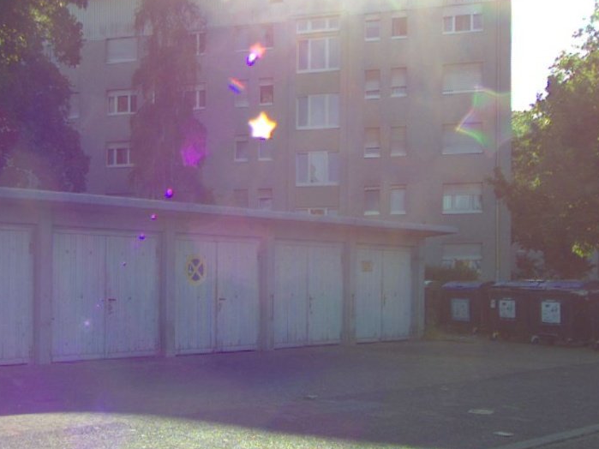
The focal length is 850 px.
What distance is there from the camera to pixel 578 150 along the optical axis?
88.4ft

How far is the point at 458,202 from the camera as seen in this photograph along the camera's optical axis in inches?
1644

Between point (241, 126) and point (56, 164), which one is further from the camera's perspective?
point (241, 126)

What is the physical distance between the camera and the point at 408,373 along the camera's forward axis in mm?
13987

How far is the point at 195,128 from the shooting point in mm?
39027

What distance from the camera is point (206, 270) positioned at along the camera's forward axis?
1697cm

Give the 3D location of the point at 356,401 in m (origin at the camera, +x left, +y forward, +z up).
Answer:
(-0.68, 10.87, -2.11)

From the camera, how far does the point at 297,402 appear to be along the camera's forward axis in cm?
1033

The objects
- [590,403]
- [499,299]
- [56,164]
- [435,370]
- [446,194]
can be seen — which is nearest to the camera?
[590,403]

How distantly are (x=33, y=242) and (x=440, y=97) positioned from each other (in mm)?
30707

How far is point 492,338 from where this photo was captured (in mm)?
22183

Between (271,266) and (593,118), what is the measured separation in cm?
1261

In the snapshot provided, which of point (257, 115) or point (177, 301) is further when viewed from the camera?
point (257, 115)

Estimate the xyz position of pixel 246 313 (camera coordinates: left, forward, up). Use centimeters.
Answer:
(111, 1764, -176)

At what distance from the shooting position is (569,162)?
25.1 m

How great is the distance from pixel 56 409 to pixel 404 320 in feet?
45.8

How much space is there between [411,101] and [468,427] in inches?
1323

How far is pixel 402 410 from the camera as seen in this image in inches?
408

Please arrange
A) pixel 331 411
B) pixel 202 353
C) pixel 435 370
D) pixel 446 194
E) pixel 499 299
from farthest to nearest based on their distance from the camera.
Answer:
pixel 446 194, pixel 499 299, pixel 202 353, pixel 435 370, pixel 331 411

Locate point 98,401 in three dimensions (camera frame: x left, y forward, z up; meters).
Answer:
(2.41, 10.04, -2.07)

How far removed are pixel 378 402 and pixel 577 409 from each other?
2399 mm

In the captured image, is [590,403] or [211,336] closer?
[590,403]

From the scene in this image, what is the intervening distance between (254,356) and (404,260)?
7195 mm
